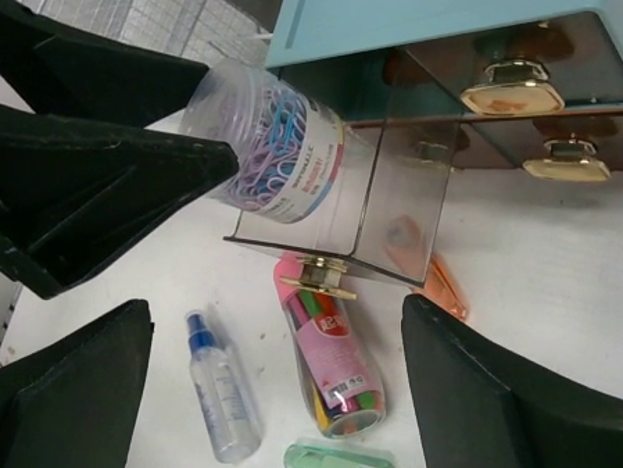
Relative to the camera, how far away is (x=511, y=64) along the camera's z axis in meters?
0.219

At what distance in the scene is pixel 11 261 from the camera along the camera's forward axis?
18.1 cm

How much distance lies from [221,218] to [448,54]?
0.333 m

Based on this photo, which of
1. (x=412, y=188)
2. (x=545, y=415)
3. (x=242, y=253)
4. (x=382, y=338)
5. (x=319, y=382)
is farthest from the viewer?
(x=242, y=253)

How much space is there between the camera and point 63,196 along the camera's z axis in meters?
0.186

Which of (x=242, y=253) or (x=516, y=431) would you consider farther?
(x=242, y=253)

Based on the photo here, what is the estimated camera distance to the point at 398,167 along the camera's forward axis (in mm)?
243

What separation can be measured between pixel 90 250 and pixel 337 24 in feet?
0.499

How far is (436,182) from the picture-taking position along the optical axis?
270 millimetres

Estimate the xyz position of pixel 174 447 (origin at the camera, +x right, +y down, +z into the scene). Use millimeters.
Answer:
(-120, 187, 472)

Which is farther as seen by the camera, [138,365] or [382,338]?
[382,338]

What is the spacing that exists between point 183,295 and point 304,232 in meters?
0.308

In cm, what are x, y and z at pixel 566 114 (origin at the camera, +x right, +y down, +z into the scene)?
(11.4, -5.3, 24.7)

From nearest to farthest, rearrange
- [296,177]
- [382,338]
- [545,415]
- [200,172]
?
[545,415]
[200,172]
[296,177]
[382,338]

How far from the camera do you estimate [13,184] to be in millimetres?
177

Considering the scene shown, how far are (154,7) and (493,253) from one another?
340 mm

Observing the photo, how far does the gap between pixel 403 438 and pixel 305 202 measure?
18.0cm

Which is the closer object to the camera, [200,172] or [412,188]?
[200,172]

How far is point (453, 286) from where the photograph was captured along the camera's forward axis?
33.5 centimetres

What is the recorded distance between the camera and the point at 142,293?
22.68 inches

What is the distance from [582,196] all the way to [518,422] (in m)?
0.267

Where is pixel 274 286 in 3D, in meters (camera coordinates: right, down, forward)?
(-0.031, 0.043, 0.447)

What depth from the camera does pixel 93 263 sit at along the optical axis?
7.85 inches
